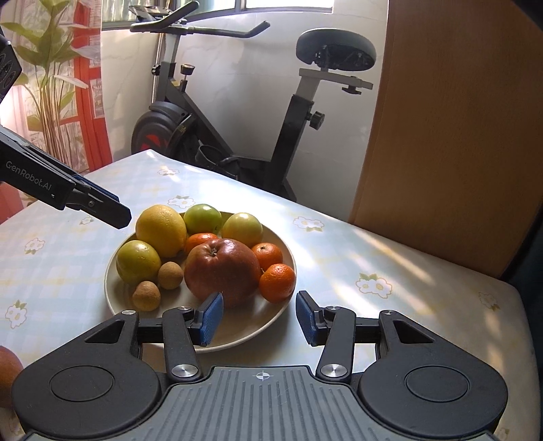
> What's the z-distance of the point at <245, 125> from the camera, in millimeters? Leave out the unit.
1072
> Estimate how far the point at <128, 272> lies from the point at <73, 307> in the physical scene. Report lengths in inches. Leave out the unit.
3.4
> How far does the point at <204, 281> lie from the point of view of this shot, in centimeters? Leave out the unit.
20.7
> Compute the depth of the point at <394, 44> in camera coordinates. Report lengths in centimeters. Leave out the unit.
22.6
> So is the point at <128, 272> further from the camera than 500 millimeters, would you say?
No
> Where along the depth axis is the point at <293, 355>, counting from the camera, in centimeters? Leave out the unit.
20.2
